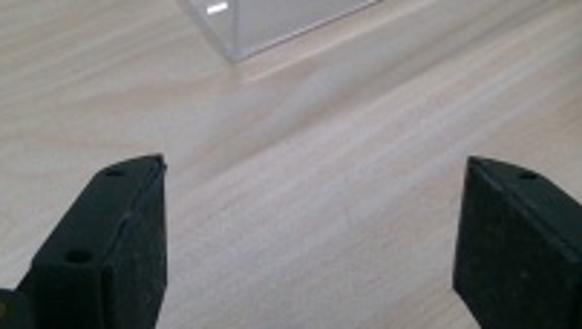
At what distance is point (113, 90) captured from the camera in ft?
0.599

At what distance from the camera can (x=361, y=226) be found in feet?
0.533

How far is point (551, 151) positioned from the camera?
0.182 m

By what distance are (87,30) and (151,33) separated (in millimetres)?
20

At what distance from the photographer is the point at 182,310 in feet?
0.477

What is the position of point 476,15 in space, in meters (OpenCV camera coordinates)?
(0.061, -0.049, 0.212)

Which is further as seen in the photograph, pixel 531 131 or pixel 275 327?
pixel 531 131

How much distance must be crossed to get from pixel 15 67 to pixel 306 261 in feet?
0.343

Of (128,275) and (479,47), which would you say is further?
(479,47)

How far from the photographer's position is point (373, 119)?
0.602 ft

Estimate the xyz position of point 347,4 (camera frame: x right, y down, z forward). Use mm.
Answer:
(17, -50, 201)

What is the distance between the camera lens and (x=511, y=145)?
182 mm

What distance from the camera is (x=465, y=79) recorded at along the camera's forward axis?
19.5cm

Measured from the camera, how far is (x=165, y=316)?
144 millimetres

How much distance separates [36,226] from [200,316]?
0.048 metres

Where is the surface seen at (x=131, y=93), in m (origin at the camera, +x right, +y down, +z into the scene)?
(-0.047, -0.020, 0.183)

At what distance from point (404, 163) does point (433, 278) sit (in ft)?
0.115

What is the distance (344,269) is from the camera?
6.10 inches

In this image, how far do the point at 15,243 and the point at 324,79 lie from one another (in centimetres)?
9.8

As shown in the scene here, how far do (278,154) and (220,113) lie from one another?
0.021 meters

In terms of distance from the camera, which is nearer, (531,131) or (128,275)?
(128,275)

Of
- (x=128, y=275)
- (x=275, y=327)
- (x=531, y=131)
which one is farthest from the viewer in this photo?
(x=531, y=131)

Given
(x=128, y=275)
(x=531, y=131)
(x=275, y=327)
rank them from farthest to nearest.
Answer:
(x=531, y=131) → (x=275, y=327) → (x=128, y=275)
